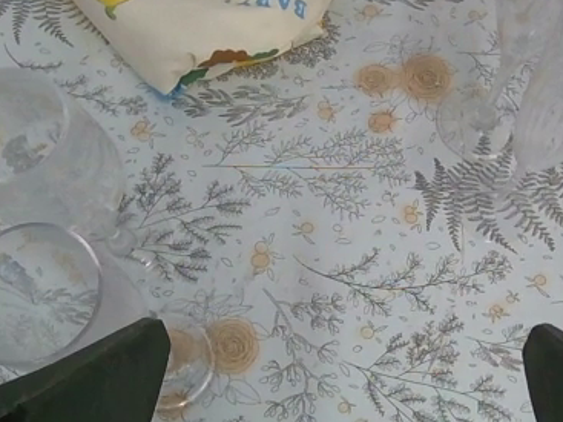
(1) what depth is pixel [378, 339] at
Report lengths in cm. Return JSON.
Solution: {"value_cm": 41.3}
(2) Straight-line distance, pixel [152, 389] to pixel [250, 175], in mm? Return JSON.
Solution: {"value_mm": 330}
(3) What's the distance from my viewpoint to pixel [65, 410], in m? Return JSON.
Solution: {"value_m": 0.102}
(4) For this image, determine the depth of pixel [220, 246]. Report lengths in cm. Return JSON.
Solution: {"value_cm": 44.7}
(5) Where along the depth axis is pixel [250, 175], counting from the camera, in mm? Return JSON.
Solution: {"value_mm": 466}
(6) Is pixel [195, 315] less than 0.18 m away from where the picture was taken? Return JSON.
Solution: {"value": false}
